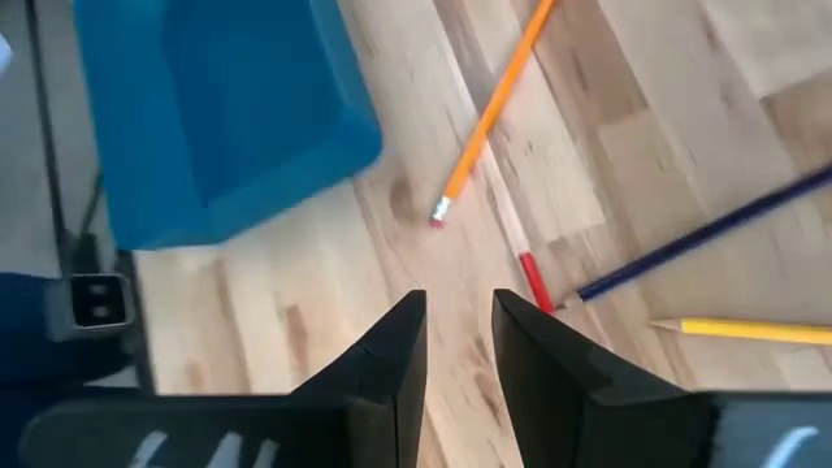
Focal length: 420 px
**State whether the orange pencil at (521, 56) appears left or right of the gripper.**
right

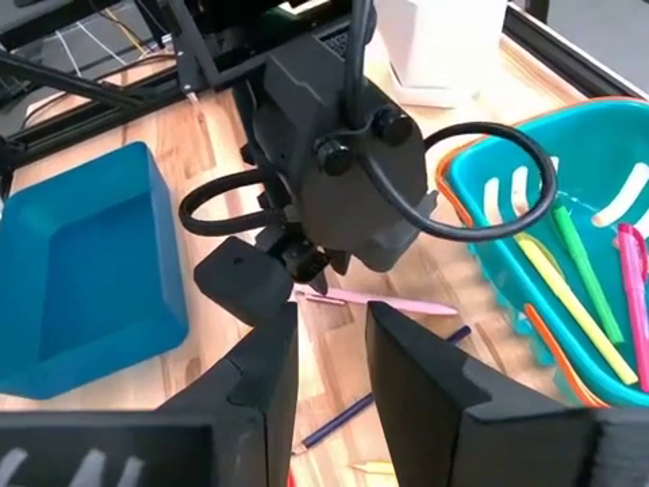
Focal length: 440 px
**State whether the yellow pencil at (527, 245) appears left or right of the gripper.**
right

